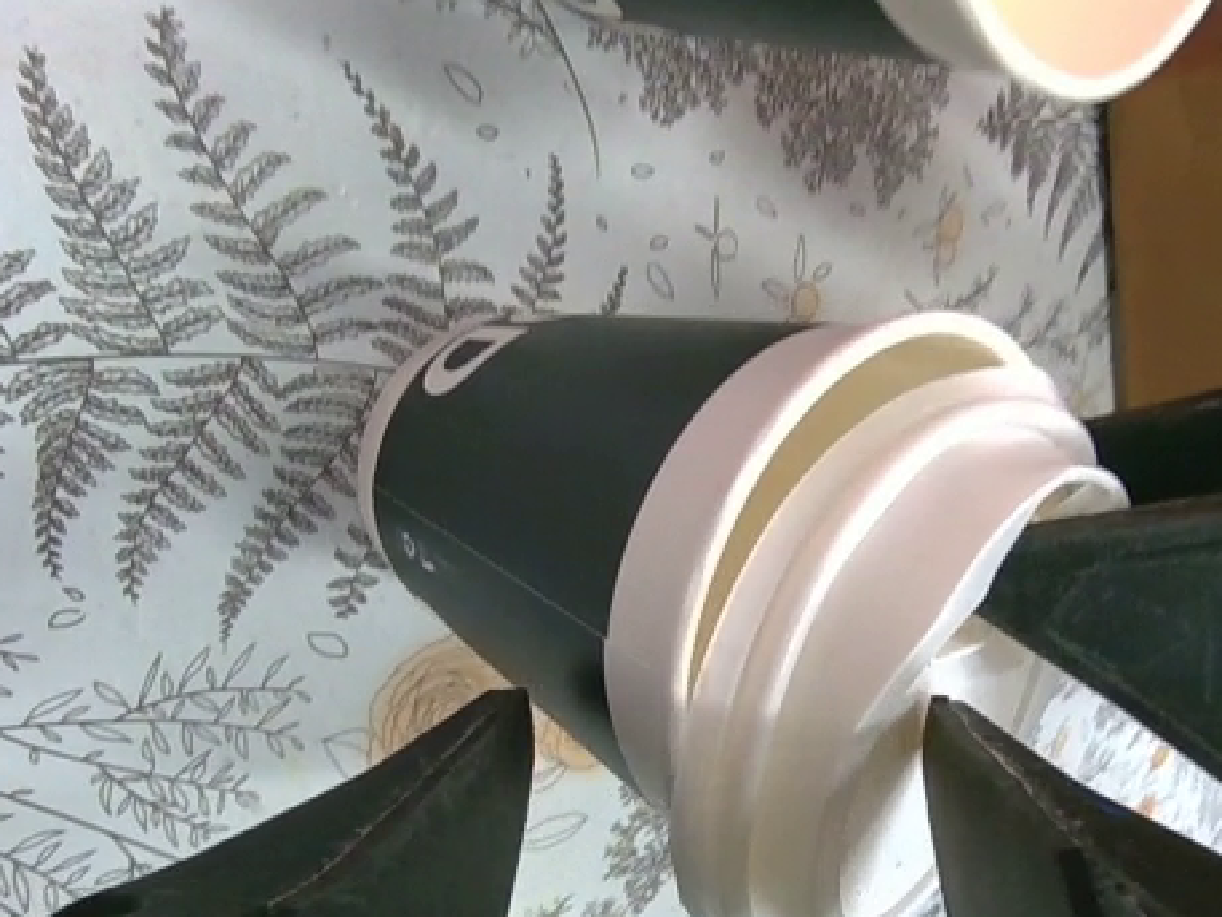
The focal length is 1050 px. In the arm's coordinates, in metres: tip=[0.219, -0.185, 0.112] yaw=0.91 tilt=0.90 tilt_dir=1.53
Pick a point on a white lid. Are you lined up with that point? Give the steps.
White lid: pixel (800, 822)
Going straight down, the gripper lands at: (726, 719)
Offset right in the picture: about -0.013 m (as if seen from straight overhead; perspective puts the point's pixel right of the landing spot)
Offset up in the picture: about 0.002 m
Picture right, in the arm's axes = (cos(yaw), sin(yaw)) = (cos(0.91), sin(0.91)) = (0.614, 0.790)
Picture up, in the arm's axes = (-sin(yaw), cos(yaw)) = (-0.790, 0.614)
Move = offset right * picture right + offset up * picture up = -0.013 * (0.614, 0.790) + 0.002 * (-0.790, 0.614) = (-0.010, -0.009) m
Target = tip + move = (0.219, -0.185) + (-0.010, -0.009) = (0.209, -0.194) m
Length of the move = sqrt((-0.010)^2 + (-0.009)^2) = 0.013 m
Lined up (within 0.02 m)? 0.013 < 0.02, so yes
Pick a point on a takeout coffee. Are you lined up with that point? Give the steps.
Takeout coffee: pixel (723, 536)
Going straight down, the gripper lands at: (726, 719)
Offset right in the picture: about -0.014 m
Offset up in the picture: about 0.035 m
Picture right, in the arm's axes = (cos(yaw), sin(yaw)) = (cos(0.91), sin(0.91)) = (0.614, 0.790)
Picture up, in the arm's axes = (-sin(yaw), cos(yaw)) = (-0.790, 0.614)
Move = offset right * picture right + offset up * picture up = -0.014 * (0.614, 0.790) + 0.035 * (-0.790, 0.614) = (-0.036, 0.010) m
Target = tip + move = (0.219, -0.185) + (-0.036, 0.010) = (0.183, -0.175) m
Length of the move = sqrt((-0.036)^2 + 0.010^2) = 0.037 m
Lined up (within 0.02 m)? 0.037 >= 0.02, so no
